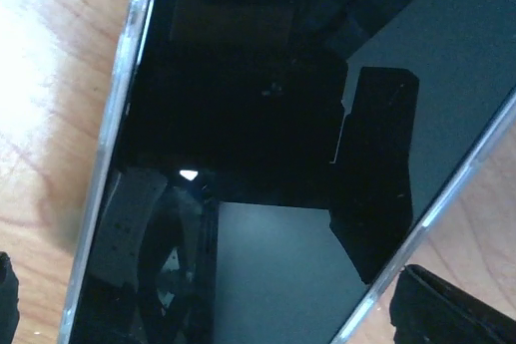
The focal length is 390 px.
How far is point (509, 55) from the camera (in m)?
0.070
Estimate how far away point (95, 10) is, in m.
0.081
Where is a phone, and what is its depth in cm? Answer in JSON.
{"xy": [317, 68], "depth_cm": 7.4}
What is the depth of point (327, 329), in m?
0.104
